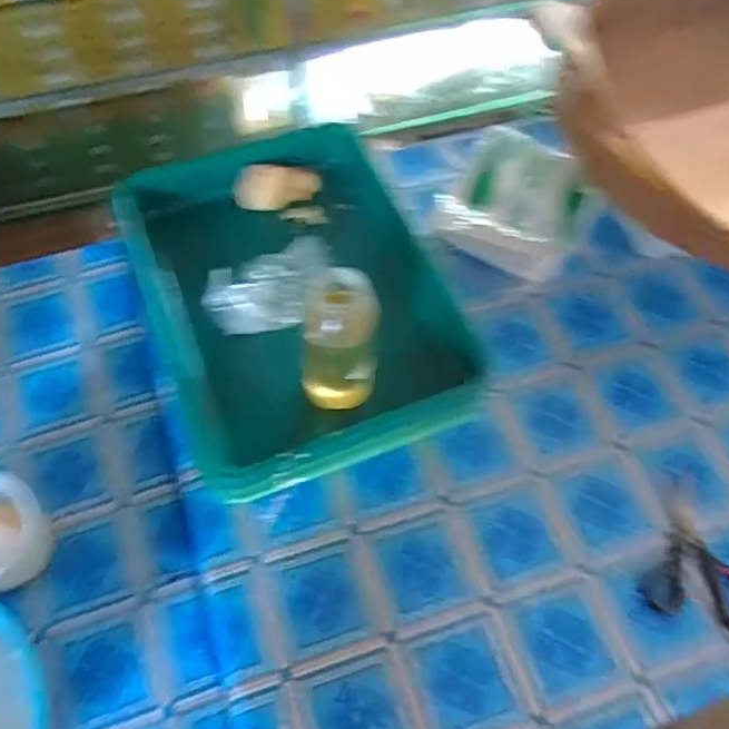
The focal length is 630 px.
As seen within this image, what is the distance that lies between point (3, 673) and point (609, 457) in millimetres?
576

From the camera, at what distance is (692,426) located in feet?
2.113

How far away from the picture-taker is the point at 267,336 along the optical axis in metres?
0.618

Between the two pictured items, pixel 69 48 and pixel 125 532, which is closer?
pixel 125 532

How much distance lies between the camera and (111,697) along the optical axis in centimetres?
53.6

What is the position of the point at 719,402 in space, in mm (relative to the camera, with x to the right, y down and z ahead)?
(367, 39, 652)

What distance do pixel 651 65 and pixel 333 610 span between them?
881 millimetres

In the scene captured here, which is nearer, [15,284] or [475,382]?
[475,382]

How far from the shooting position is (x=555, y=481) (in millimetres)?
624

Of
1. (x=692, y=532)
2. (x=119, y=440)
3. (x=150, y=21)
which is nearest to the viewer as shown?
(x=692, y=532)

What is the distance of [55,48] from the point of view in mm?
1268

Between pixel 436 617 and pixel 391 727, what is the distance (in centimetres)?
9.5

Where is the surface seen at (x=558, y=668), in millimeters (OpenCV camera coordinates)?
(165, 259, 530)

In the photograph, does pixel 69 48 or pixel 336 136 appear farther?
pixel 69 48

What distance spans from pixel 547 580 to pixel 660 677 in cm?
11.6

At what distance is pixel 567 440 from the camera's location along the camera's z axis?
2.102 ft

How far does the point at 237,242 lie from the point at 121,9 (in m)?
0.887

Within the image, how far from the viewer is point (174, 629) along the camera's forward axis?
0.567 metres

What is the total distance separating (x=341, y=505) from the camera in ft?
1.979

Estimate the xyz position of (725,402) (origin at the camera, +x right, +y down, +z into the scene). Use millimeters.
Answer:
(373, 39, 652)

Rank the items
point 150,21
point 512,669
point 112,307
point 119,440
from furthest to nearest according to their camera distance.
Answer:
point 150,21
point 112,307
point 119,440
point 512,669

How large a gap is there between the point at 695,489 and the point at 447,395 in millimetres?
257

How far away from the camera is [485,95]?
1.531m
